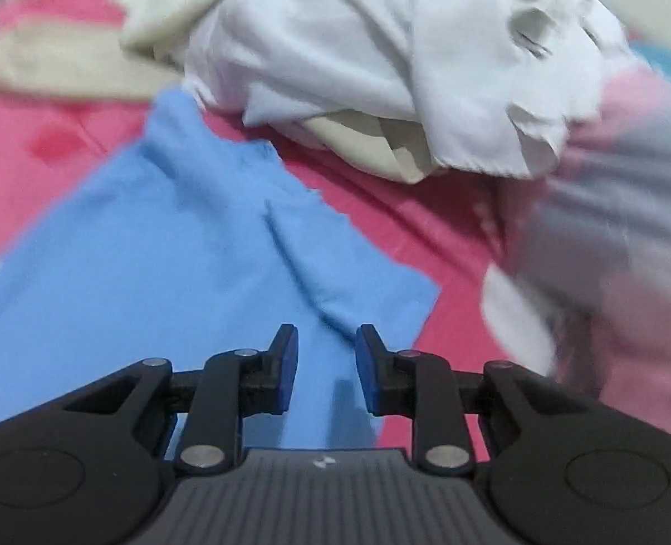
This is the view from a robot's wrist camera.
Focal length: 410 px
The point at x=10, y=407 lies at roughly 140 millimetres from the camera.
Of the point at x=249, y=397 and the point at x=104, y=117, the more distant from the viewpoint is the point at x=104, y=117.
Measured from the camera, the point at x=450, y=162 is 266 millimetres away.
Measured point to point, the point at x=292, y=63 and the point at x=10, y=407 are 268 millimetres apart.
The estimated distance from the point at x=104, y=117 to the point at x=185, y=58 is 87 millimetres.
Measured in 3D, the distance from the point at x=609, y=214 to the point at x=249, y=397 is 244 millimetres.
The point at x=185, y=58 lies at roughly 308 millimetres from the camera.
